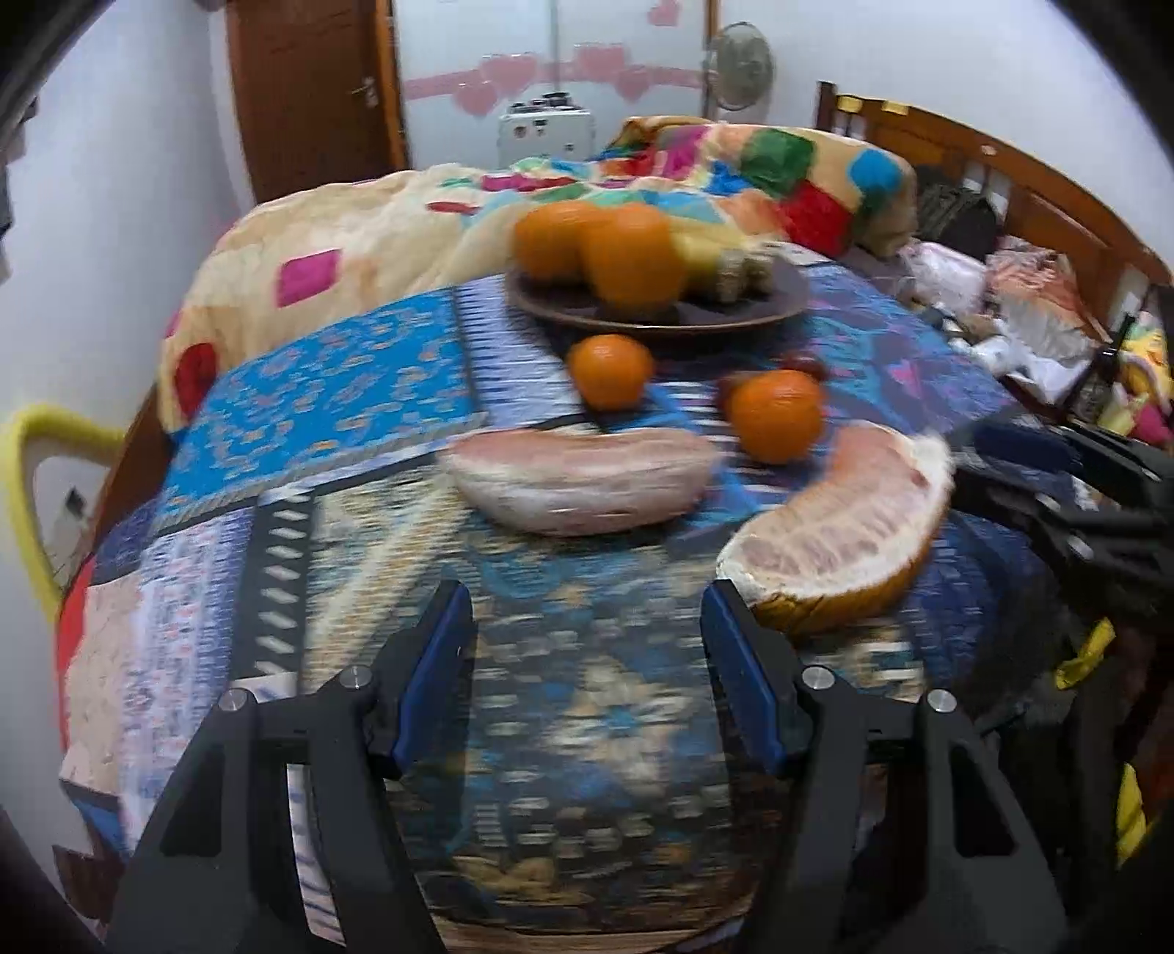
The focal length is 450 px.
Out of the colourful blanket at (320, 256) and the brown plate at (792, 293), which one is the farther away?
The colourful blanket.
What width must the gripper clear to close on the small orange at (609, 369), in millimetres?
34 millimetres.
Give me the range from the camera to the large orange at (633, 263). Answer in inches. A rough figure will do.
8 inches.
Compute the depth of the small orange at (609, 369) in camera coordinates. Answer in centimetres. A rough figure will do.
18 centimetres.
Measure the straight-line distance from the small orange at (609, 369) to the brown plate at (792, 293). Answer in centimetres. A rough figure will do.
15 centimetres.
